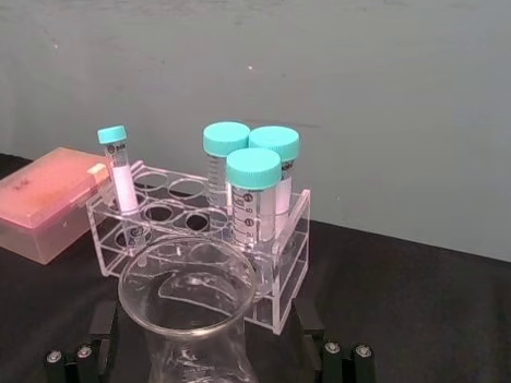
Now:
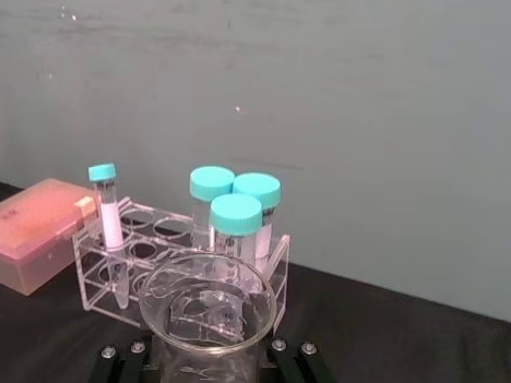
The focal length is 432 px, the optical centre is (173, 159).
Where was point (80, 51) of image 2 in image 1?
[84, 19]
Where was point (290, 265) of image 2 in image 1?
[312, 222]
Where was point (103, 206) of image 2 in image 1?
[115, 170]
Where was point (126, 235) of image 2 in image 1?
[140, 198]
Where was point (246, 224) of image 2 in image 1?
[265, 177]
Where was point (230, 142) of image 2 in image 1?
[244, 103]
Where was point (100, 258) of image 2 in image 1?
[116, 222]
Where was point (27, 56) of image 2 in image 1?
[31, 27]
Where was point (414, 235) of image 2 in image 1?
[438, 189]
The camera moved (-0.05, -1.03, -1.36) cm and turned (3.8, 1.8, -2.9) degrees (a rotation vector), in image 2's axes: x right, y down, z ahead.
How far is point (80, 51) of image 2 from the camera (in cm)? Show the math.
Match in image 1: (84, 19)
Lens distortion: small
With the camera's turn undone = (84, 19) rotated by (-3.8, -1.8, 2.9) degrees = (78, 45)
Disparity in y = 45 − 51 = -6 px, too small to triangulate
Depth ≈ 81.1 cm
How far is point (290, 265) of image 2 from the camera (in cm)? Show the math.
Match in image 1: (312, 222)
Lens distortion: small
With the camera's turn undone = (312, 222) rotated by (-3.8, -1.8, 2.9) degrees = (295, 258)
Disparity in y = 258 − 265 = -7 px, too small to triangulate
Depth ≈ 40.4 cm
